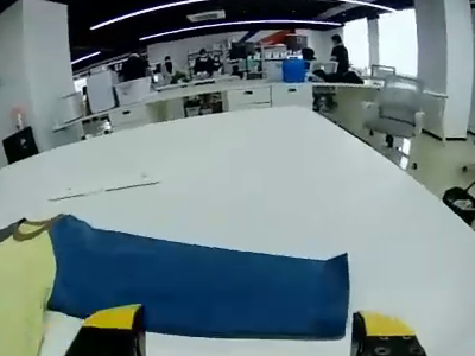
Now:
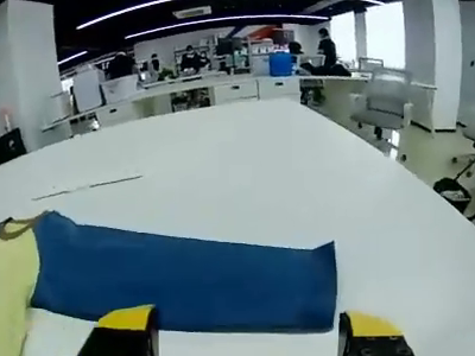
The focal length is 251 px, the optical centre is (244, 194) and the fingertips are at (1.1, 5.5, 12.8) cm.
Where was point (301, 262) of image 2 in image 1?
[313, 272]
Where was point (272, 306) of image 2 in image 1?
[285, 314]
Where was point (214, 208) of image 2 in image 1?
[227, 216]
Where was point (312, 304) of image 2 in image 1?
[324, 313]
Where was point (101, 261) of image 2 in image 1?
[117, 267]
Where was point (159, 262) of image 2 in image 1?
[173, 269]
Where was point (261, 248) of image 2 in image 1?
[274, 257]
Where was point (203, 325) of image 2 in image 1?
[216, 331]
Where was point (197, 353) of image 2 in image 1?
out of view
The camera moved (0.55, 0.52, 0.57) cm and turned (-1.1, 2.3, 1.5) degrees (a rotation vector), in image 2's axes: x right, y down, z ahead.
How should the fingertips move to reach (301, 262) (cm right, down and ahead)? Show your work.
Match in image 1: (313, 272)
Lens distortion: small
With the camera's turn undone = (313, 272) rotated by (1.1, -2.3, -1.5) degrees = (304, 264)
Shift in x = 304 - 301 = 3 px, too small to triangulate
Estimated depth: about 21.9 cm
Right of the camera: about 5.1 cm
Down from the camera: about 6.2 cm
Offset = (right, down, depth) - fingertips = (5.1, 6.2, 21.9) - (1.1, 5.5, 12.8) = (4.0, 0.7, 9.1) cm
If I closed now, would that point be between the fingertips? no
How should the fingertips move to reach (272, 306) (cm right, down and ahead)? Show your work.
Match in image 1: (285, 314)
Lens distortion: too large to triangulate
Estimated depth: about 18.0 cm
Right of the camera: about 2.1 cm
Down from the camera: about 8.7 cm
Offset = (right, down, depth) - fingertips = (2.1, 8.7, 18.0) - (1.1, 5.5, 12.8) = (1.0, 3.2, 5.2) cm
If I closed now, would that point be between the fingertips? no
